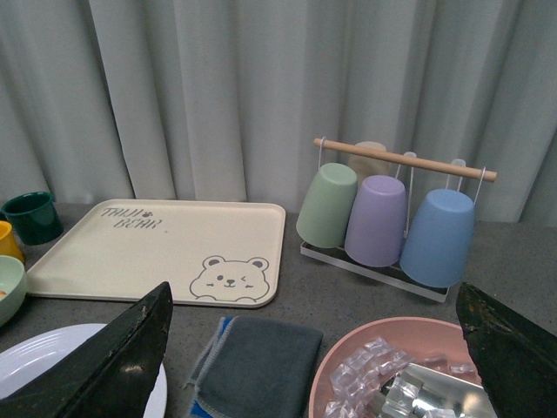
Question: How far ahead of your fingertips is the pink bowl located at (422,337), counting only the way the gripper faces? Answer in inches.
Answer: 5.8 in

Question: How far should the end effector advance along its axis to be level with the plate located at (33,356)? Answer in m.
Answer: 0.183 m

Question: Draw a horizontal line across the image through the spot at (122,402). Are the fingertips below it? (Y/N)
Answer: N

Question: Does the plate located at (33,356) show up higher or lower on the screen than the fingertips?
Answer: lower

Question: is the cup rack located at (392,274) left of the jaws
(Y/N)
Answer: N

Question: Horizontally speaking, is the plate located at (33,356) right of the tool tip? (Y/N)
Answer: N

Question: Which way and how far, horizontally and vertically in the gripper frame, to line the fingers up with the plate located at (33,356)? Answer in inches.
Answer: left: 11.5 in and down: 10.7 in

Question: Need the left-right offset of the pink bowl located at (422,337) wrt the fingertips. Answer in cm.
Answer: right: 12.7 cm

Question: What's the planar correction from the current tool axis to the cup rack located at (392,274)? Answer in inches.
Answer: right: 6.0 in and down: 10.0 in

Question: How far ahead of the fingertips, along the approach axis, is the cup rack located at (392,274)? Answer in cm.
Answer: 30.9 cm

